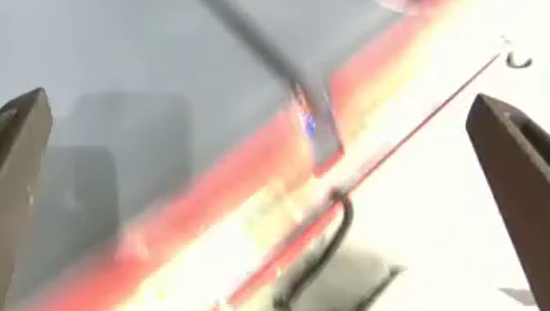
**Question:** Camera distance of the surface at (7, 19)? Report lengths in mm. Answer in a sentence.
**Answer:** Its depth is about 232 millimetres.

**Question:** Given the surface at (341, 280) and the surface at (52, 0), return the one farther from the camera. Tell me briefly.
**Answer:** The surface at (341, 280), I'd say.

**Question:** is the surface at (535, 200) further away than 250 millimetres from cam
**Answer:** no

**Question:** 280 millimetres — is the surface at (149, 191) closer than that to the camera?
**Answer:** yes

**Question:** How far off is the surface at (61, 291) from the surface at (535, 200)? Report lengths in mm. Tell me briefly.
**Answer:** ~162 millimetres

**Question:** What's the distance to the surface at (141, 9) from the camera position? Report lengths in mm. Answer in a sentence.
**Answer:** It's roughly 244 millimetres from the lens.

**Question:** So how far away from us is the surface at (61, 291) in this picture? Report lengths in mm. Answer in a sentence.
**Answer:** It's roughly 197 millimetres from the lens.

**Question:** Tell me how far it is between the surface at (141, 9) and the surface at (341, 280). Report lengths in mm. Answer in a sentence.
**Answer:** They're about 1005 millimetres apart.

